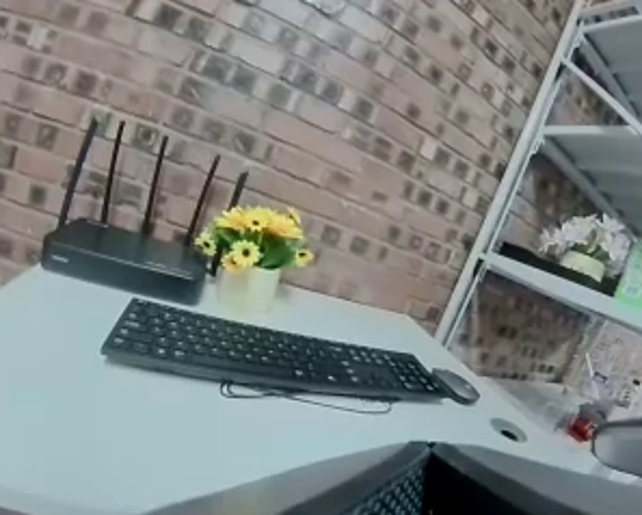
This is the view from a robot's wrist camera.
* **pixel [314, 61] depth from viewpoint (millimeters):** 691
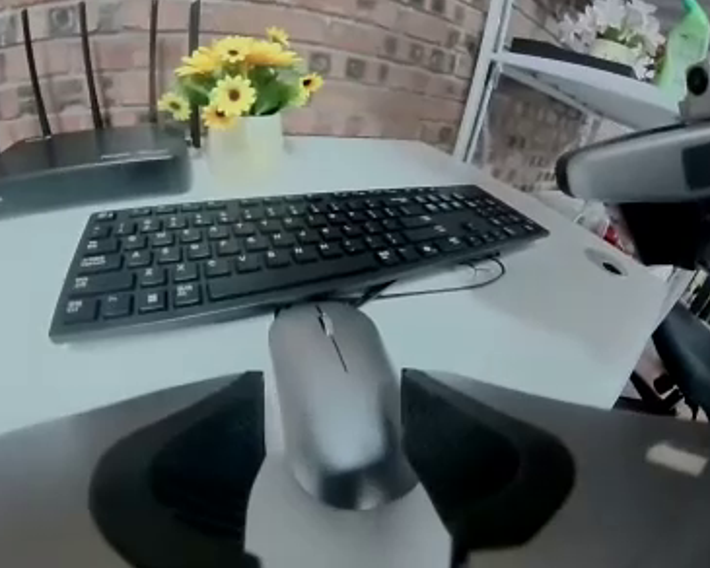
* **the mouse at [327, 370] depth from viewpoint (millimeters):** 127
